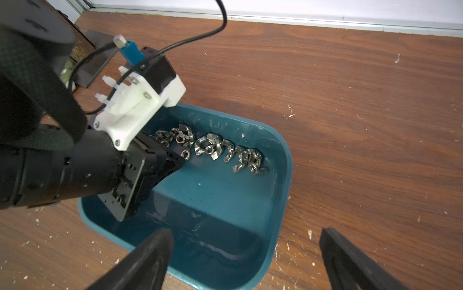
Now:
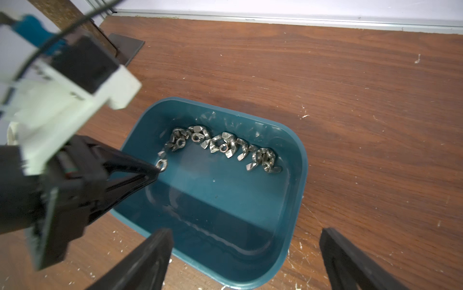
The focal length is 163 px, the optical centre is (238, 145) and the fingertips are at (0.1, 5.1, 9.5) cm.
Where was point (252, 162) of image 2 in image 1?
[239, 164]
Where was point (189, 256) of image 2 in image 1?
[171, 266]
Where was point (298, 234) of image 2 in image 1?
[285, 235]
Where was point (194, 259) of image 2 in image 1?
[176, 269]
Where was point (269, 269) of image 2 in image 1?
[256, 273]
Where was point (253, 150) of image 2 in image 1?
[239, 152]
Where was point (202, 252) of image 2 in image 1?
[186, 260]
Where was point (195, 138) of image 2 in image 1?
[179, 140]
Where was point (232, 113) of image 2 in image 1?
[217, 114]
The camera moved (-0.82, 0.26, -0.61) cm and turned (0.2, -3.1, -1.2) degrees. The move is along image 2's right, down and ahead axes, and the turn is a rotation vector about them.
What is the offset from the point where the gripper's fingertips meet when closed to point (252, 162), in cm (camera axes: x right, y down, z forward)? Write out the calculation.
Match in image 1: (239, 164)
Lens distortion: small
Without the rotation = (239, 164) rotated by (-0.2, 3.1, 1.2) degrees = (247, 165)
Shift in x = 247 - 252 = -5 px, too small to triangulate
Depth by eye: about 24.5 cm
Right of the camera: about 2.2 cm
Down from the camera: about 2.3 cm
Offset = (right, down, depth) - fingertips = (2.2, 2.3, 24.5) - (0.1, 5.1, 9.5) = (2.1, -2.8, 15.0) cm
Between the fingers? no
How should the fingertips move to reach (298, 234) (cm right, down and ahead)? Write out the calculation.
Match in image 1: (285, 235)
Lens distortion: small
Without the rotation = (285, 235) rotated by (-0.2, 3.1, 1.2) degrees = (293, 238)
Shift in x = 293 - 298 = -5 px, too small to triangulate
Depth by eye: about 20.8 cm
Right of the camera: about 7.6 cm
Down from the camera: about 10.5 cm
Offset = (right, down, depth) - fingertips = (7.6, 10.5, 20.8) - (0.1, 5.1, 9.5) = (7.5, 5.4, 11.3) cm
Between the fingers? no
